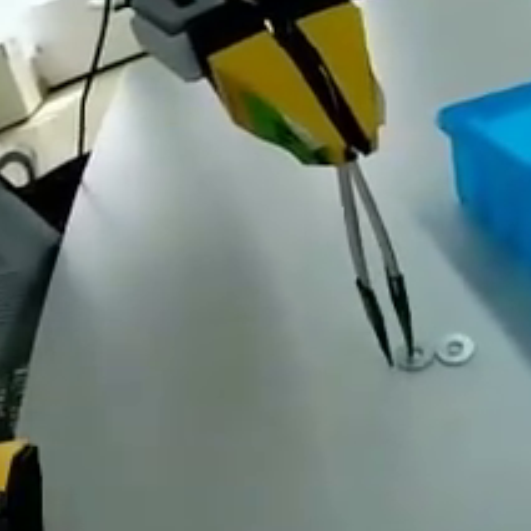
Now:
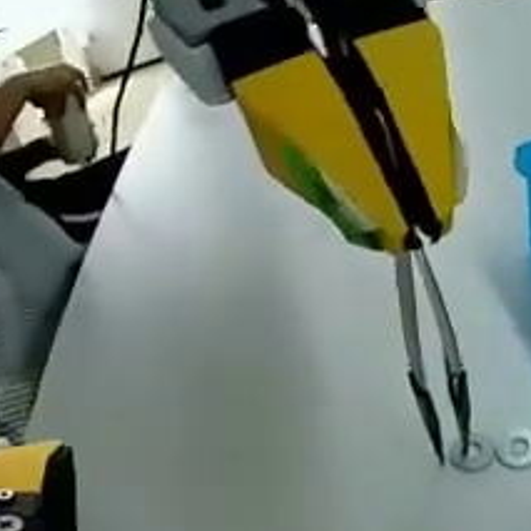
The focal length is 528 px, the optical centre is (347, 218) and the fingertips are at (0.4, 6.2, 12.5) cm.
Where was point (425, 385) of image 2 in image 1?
[370, 285]
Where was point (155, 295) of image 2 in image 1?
[127, 273]
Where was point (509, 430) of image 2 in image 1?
[446, 335]
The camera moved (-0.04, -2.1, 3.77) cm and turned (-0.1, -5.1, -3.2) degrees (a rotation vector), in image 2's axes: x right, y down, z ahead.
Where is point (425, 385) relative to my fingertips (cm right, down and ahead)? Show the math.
Match in image 1: (370, 285)
Lens distortion: small
Without the rotation = (370, 285) rotated by (0.1, 5.1, 3.2) degrees = (414, 287)
Shift in y = 287 - 385 = -98 px
Pixels from centre = 287 - 218 = 69 px
Depth = (focal length × move down - pixels from centre × move ahead) / shift = (528 × (-2.1) - 69 × 3.77) / (-98) = (-1108.8 - 260.13) / (-98) = -1368.93 / (-98) = 14.0 cm
Right of the camera ≈ 2.2 cm
Down from the camera ≈ 4.6 cm
Offset = (right, down, depth) - fingertips = (2.2, 4.6, 14.0) - (0.4, 6.2, 12.5) = (1.8, -1.6, 1.5) cm
Between the fingers? maybe
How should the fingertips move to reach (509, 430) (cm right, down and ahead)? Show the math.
Match in image 1: (446, 335)
Lens distortion: too large to triangulate
Estimated depth ≈ 16.6 cm
Right of the camera ≈ 5.6 cm
Down from the camera ≈ 7.3 cm
Offset = (right, down, depth) - fingertips = (5.6, 7.3, 16.6) - (0.4, 6.2, 12.5) = (5.2, 1.1, 4.1) cm
Between the fingers? no
